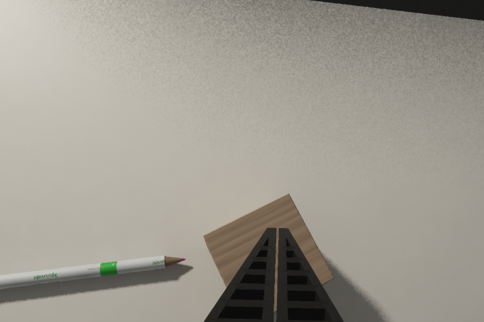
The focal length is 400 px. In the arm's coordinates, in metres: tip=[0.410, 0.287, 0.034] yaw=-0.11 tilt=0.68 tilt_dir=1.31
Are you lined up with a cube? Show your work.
Cube: pixel (249, 231)
Where the gripper would land if lowered straight down: (265, 247)
Gap right in the picture ≈ -0.009 m
Gap up in the picture ≈ 0.008 m
Picture right, in the arm's axes = (cos(yaw), sin(yaw)) = (cos(-0.11), sin(-0.11)) = (0.994, -0.110)
Picture up, in the arm's axes = (-sin(yaw), cos(yaw)) = (0.110, 0.994)
Move = gap right × picture right + gap up × picture up = -0.009 × (0.994, -0.110) + 0.008 × (0.110, 0.994) = (-0.008, 0.009) m
Goal = tip + move = (0.410, 0.287) + (-0.008, 0.009) = (0.402, 0.296) m
Length of the move = √((-0.008)² + 0.009²) = 0.012 m
Lined up (within 0.02 m)? 0.012 < 0.02, so yes
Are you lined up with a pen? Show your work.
Pen: pixel (87, 271)
Where the gripper would land if lowered straight down: (265, 247)
Gap right in the picture ≈ -0.101 m
Gap up in the picture ≈ -0.013 m
Picture right, in the arm's axes = (cos(yaw), sin(yaw)) = (cos(-0.11), sin(-0.11)) = (0.994, -0.110)
Picture up, in the arm's axes = (-sin(yaw), cos(yaw)) = (0.110, 0.994)
Move = gap right × picture right + gap up × picture up = -0.101 × (0.994, -0.110) + (-0.013) × (0.110, 0.994) = (-0.102, -0.002) m
Goal = tip + move = (0.410, 0.287) + (-0.102, -0.002) = (0.308, 0.285) m
Length of the move = √((-0.102)² + (-0.002)²) = 0.102 m
Lined up (within 0.02 m)? 0.102 ≥ 0.02, so no
